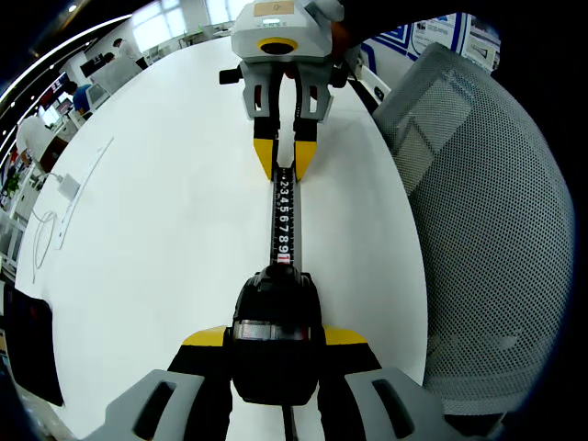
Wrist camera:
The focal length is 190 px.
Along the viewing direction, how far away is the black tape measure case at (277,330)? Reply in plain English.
Relative to the camera, the black tape measure case at (277,330) sits at a depth of 82 mm.

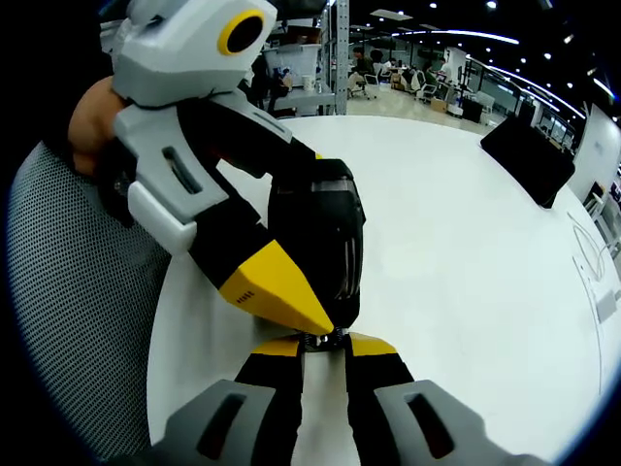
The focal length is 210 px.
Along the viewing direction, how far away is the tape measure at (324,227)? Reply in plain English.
Relative to the camera, the tape measure at (324,227) sits at a depth of 85 mm.

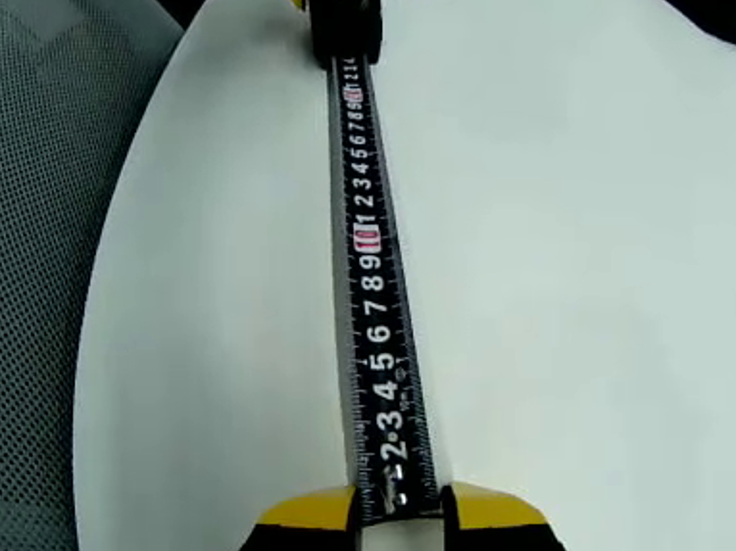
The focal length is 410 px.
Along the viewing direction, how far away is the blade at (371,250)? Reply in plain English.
Relative to the camera, the blade at (371,250) sits at a depth of 162 mm.

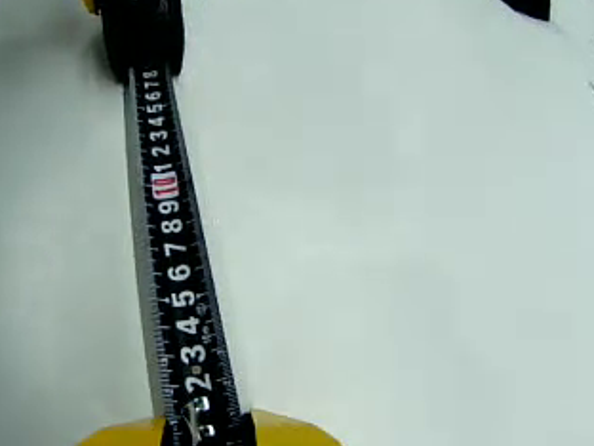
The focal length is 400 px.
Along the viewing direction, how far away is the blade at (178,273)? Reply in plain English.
Relative to the camera, the blade at (178,273) sits at a depth of 140 mm.

